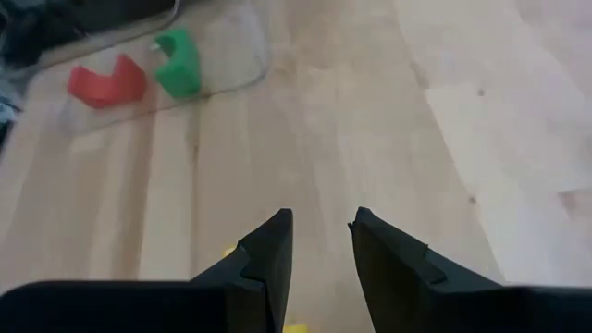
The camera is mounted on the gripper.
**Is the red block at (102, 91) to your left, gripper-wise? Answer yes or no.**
yes

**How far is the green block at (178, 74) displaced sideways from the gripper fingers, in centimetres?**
Roughly 11.9 cm to the left for the green block at (178, 74).

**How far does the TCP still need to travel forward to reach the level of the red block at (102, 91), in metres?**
About 0.212 m.

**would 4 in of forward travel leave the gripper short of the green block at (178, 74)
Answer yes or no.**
yes

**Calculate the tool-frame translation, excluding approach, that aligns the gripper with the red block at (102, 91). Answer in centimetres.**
Aligning the claw with the red block at (102, 91) in the gripper's own frame takes 20.9 cm to the left and 2.2 cm up.

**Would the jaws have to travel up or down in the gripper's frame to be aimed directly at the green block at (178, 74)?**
In the tool frame, the vertical direction toward the green block at (178, 74) is up.

